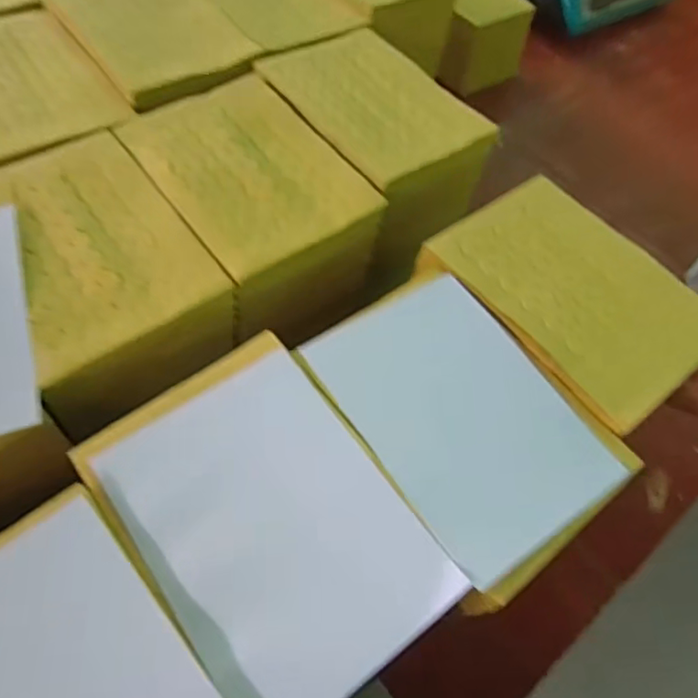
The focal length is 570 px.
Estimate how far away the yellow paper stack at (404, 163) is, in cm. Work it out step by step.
Endpoints: (280, 55), (401, 282)
Actual size ≈ 21.5 cm
Size in pixels = sqrt((401 - 280)^2 + (282 - 55)^2) = 257 px
Distance from the camera = focal length * actual size / size in pixels = 570 * 21.5 / 257 = 47.7 cm
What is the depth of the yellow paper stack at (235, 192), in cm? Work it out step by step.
Endpoints: (203, 93), (329, 306)
Actual size ≈ 18.6 cm
Size in pixels = sqrt((329 - 203)^2 + (306 - 93)^2) = 247 px
Distance from the camera = focal length * actual size / size in pixels = 570 * 18.6 / 247 = 42.9 cm
